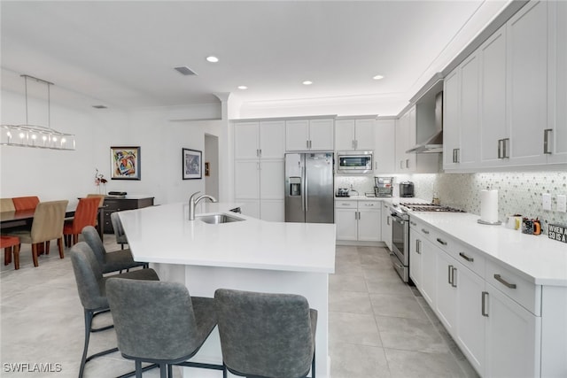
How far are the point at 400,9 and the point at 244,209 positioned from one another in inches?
157

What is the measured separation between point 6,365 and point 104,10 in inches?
119

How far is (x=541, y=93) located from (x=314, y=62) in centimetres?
264

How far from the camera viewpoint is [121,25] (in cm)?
281

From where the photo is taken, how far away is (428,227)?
2.62m

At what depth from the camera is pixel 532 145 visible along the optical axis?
174 cm

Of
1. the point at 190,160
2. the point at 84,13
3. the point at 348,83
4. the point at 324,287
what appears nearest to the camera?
the point at 324,287

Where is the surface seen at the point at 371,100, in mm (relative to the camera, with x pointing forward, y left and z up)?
(5426, -1728, 1736)

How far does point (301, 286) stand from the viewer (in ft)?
5.44

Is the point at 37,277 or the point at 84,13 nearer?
the point at 84,13

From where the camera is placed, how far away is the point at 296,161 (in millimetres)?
5086

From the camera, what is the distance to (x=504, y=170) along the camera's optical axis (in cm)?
206

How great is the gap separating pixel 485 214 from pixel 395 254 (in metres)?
1.67

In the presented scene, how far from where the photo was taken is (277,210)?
532 cm

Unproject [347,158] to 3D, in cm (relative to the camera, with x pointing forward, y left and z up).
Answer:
(533, -124, 60)

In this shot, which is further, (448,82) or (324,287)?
(448,82)

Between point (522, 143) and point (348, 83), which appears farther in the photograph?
point (348, 83)

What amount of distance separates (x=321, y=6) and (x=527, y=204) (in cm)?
242

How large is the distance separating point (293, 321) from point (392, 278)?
2986mm

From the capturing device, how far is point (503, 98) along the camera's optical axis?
6.65 ft

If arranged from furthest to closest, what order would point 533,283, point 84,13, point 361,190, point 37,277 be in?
point 361,190 > point 37,277 > point 84,13 > point 533,283

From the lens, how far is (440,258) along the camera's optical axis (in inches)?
92.0

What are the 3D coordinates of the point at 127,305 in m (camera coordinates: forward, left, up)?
(1.19, 0.67, -0.50)
